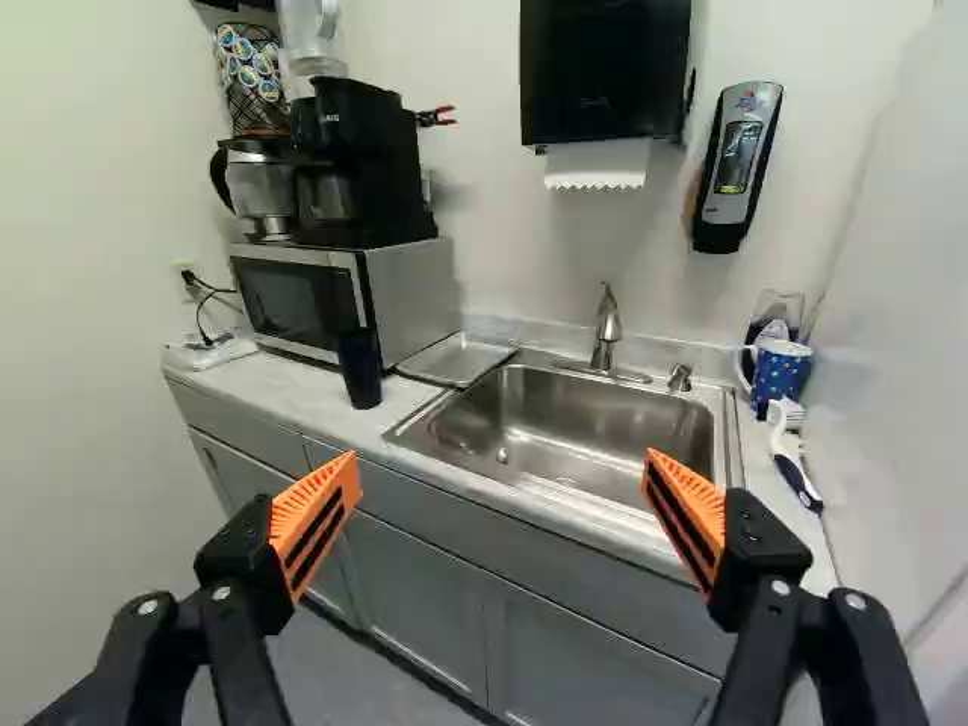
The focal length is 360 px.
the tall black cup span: 17.6cm
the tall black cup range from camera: 75.7cm
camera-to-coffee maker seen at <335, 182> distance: 89.1cm
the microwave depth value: 89.6cm
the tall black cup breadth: 8.5cm
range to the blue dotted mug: 70.0cm
